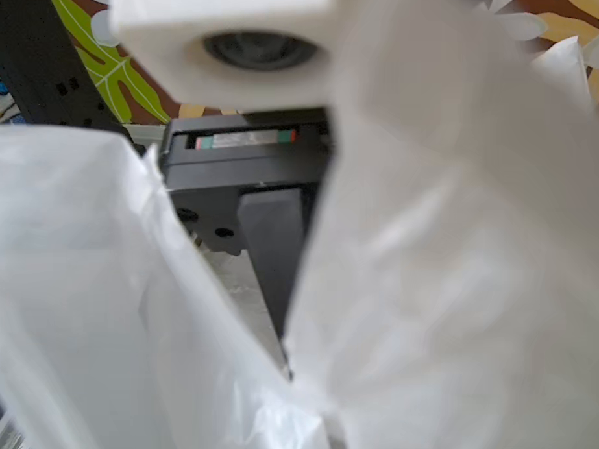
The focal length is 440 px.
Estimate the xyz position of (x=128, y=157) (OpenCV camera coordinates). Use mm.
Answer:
(-32, -12, 92)

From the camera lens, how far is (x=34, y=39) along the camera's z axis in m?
0.377

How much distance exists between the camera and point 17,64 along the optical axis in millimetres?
377

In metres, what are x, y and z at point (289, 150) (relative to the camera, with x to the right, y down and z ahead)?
(-0.002, -0.020, 0.132)

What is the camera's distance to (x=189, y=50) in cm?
6.6

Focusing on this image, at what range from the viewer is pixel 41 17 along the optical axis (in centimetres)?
37.6

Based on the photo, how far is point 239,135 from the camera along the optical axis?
138mm

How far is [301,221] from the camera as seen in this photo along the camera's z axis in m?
0.123

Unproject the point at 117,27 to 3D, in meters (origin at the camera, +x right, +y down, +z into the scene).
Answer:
(-0.022, -0.023, 0.062)

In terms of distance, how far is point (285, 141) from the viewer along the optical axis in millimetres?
134

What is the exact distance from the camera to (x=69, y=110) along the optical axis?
407mm

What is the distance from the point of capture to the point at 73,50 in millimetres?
399
